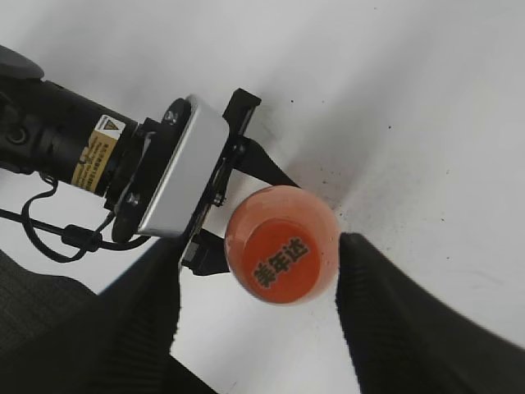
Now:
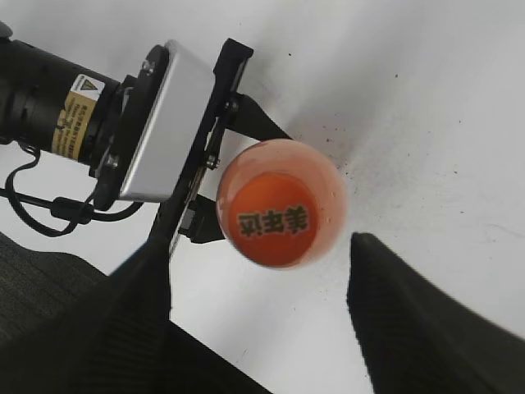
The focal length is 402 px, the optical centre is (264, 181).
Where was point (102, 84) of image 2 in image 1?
[123, 124]
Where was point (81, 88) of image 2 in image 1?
[104, 127]
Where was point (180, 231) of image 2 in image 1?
[183, 263]
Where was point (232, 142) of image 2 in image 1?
[236, 180]
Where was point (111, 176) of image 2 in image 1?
[131, 212]
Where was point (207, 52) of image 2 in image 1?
[215, 95]
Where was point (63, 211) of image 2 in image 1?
[74, 238]
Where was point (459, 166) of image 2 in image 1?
[446, 213]
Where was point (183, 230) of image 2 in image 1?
[186, 262]
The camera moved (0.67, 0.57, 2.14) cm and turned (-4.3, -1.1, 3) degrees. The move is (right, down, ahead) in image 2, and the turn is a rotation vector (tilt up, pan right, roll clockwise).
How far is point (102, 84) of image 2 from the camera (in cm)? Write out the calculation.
Match in image 1: (123, 124)
Lens distortion: small
Corrected for the turn = (123, 124) rotated by (4.3, 1.1, -3) degrees = (126, 101)
Parallax in x = 126 − 102 = 24 px
Pixels from centre = 126 − 264 = -138 px
Depth = (focal length × move right − pixels from centre × move ahead) / parallax = (402 × 0.67 − (-138) × 2.14) / 24 = (269.34 − (-295.32)) / 24 = 564.66 / 24 = 23.5 cm
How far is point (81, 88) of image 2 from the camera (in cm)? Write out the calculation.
Match in image 1: (104, 127)
Lens distortion: small
Corrected for the turn = (104, 127) rotated by (4.3, 1.1, -3) degrees = (108, 105)
Parallax in x = 108 − 81 = 27 px
Pixels from centre = 108 − 264 = -156 px
Depth = (focal length × move right − pixels from centre × move ahead) / parallax = (402 × 0.67 − (-156) × 2.14) / 27 = (269.34 − (-333.84)) / 27 = 603.18 / 27 = 22.3 cm
